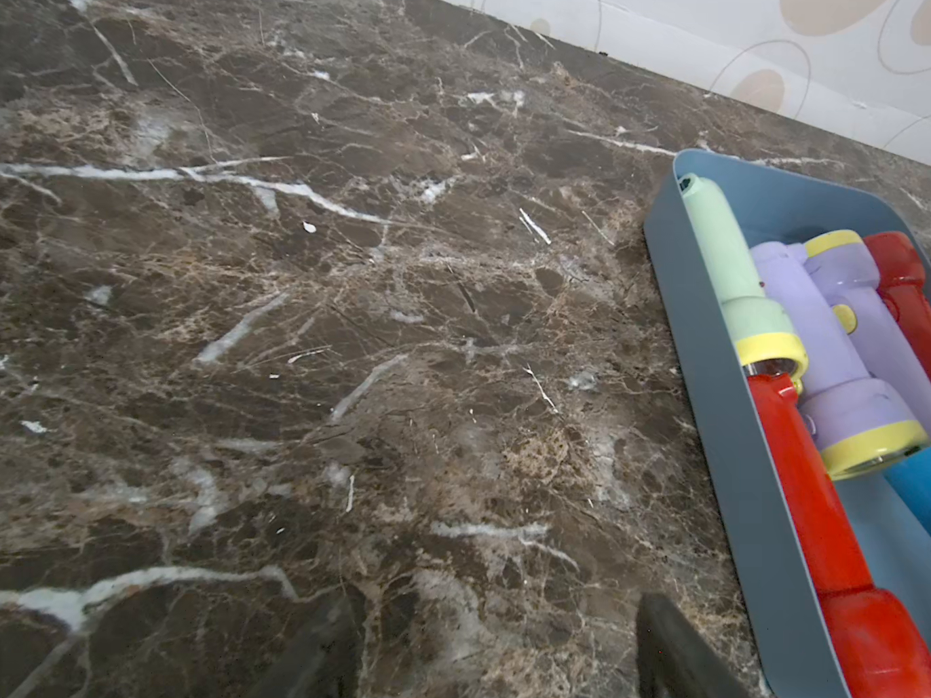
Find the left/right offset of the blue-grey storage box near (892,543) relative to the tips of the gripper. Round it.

right by 20 cm

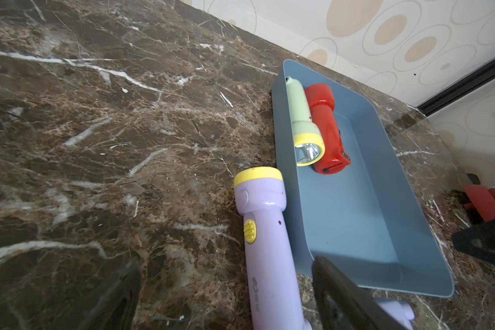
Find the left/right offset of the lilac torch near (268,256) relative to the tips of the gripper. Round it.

right by 3 cm

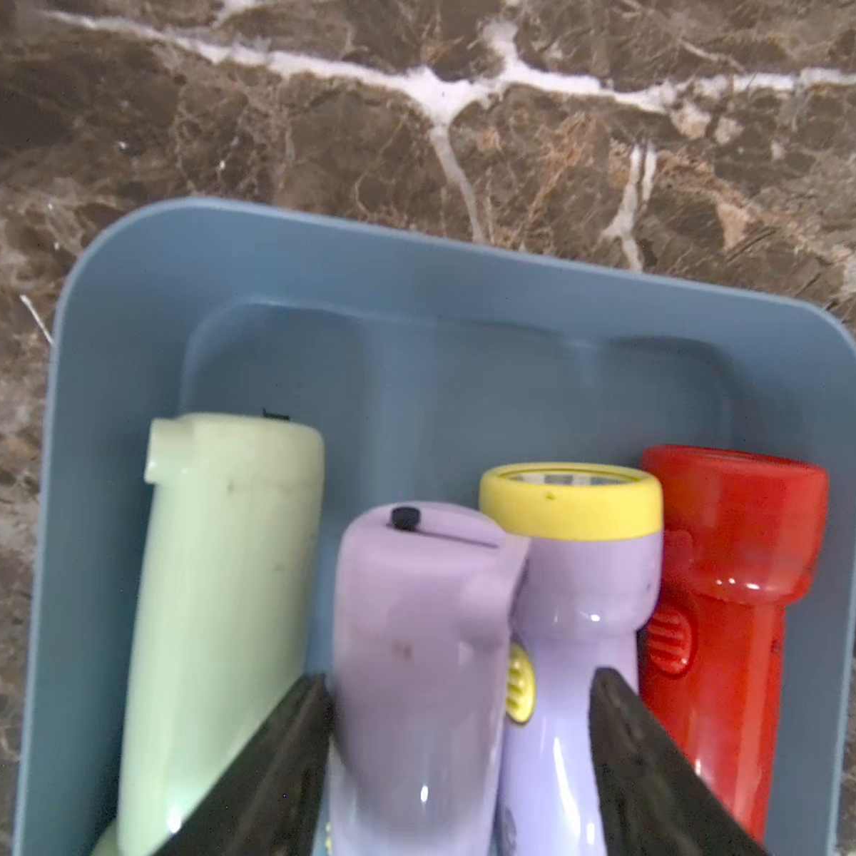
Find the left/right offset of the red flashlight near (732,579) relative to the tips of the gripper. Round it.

right by 7 cm

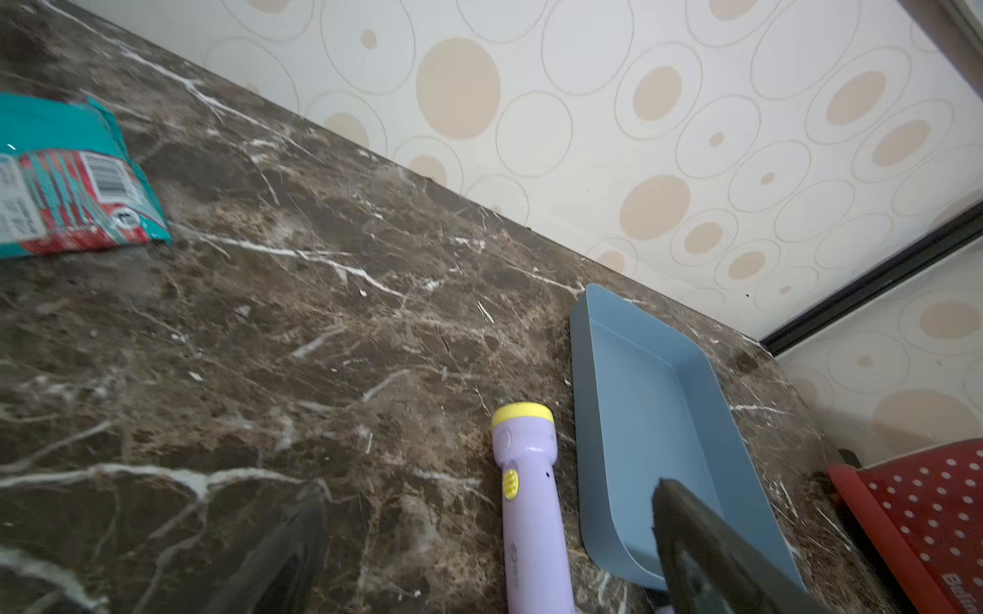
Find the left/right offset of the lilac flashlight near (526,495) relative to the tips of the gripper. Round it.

right by 2 cm

